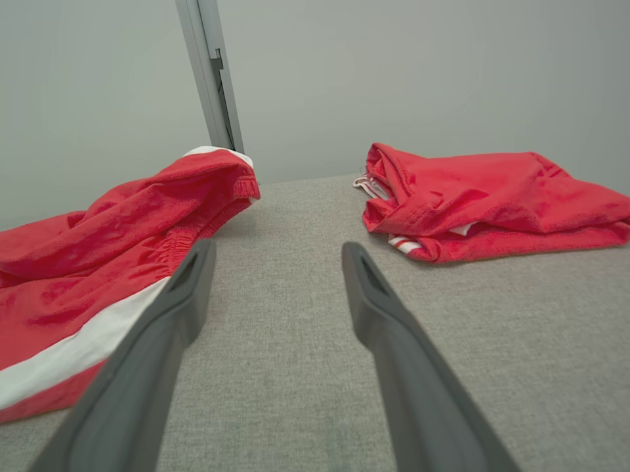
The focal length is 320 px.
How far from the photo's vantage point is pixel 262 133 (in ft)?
2.090

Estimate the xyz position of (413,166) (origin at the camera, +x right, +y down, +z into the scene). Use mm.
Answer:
(93, -67, 315)

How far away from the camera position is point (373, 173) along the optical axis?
32.8 cm

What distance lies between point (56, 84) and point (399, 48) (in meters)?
0.639

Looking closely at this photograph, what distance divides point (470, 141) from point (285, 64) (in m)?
0.398

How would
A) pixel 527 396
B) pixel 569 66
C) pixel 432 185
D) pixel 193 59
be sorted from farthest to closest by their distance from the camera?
pixel 569 66 > pixel 193 59 > pixel 432 185 > pixel 527 396

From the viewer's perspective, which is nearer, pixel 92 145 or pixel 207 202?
pixel 207 202

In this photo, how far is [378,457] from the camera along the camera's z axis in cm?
14.8

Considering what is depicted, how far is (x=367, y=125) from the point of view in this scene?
643 mm

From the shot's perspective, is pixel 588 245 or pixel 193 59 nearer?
pixel 588 245

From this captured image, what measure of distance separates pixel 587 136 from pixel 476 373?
73.8 centimetres

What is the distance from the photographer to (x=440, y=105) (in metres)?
0.632

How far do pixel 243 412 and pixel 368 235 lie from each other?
0.171 metres

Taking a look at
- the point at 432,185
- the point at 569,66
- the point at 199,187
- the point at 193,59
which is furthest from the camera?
the point at 569,66

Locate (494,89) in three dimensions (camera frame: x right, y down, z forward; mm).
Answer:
(334, -275, 622)

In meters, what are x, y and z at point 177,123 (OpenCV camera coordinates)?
(-0.273, -0.225, 0.611)

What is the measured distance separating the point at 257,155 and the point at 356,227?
430 mm

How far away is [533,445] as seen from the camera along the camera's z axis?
151mm

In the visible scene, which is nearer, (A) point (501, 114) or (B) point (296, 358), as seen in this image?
(B) point (296, 358)

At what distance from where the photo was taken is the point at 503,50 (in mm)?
585

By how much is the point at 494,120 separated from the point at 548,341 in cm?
58.4

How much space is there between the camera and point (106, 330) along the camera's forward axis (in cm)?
16.7

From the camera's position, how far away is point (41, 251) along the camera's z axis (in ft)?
0.665
